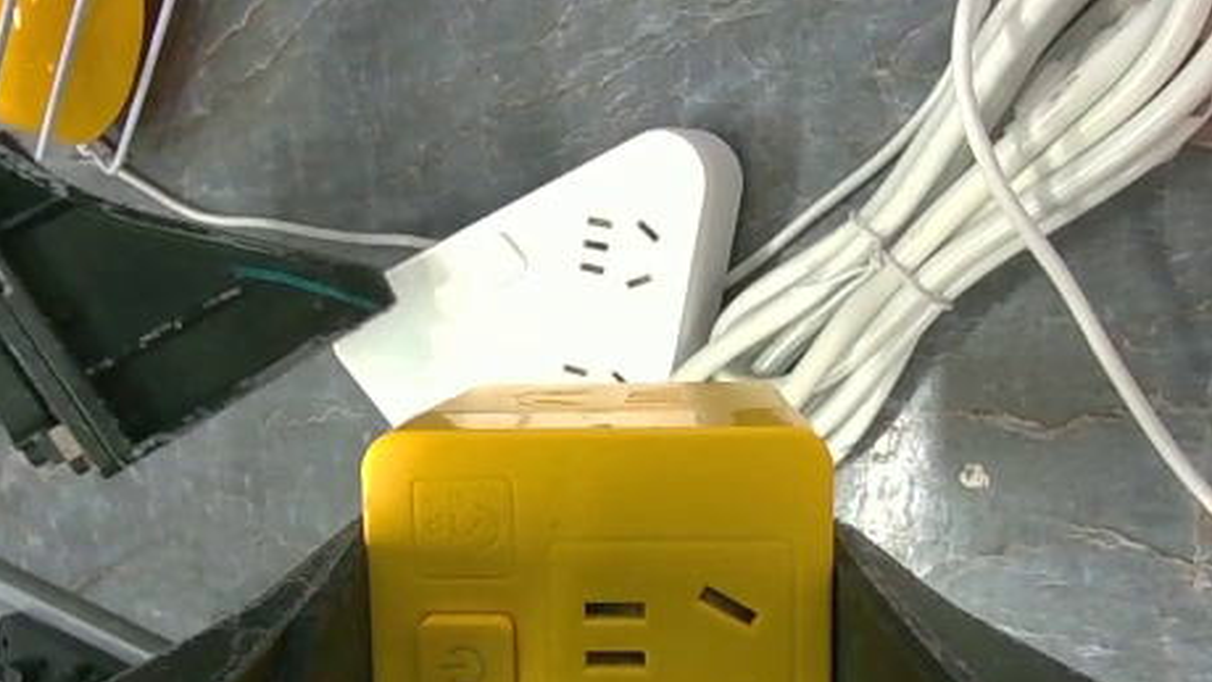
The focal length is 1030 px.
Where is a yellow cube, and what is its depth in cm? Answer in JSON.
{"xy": [599, 562], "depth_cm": 12.6}
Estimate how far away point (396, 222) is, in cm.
37.4
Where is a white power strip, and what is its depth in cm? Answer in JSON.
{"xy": [591, 280], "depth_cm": 28.7}
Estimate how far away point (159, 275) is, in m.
0.256
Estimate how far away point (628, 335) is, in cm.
28.5
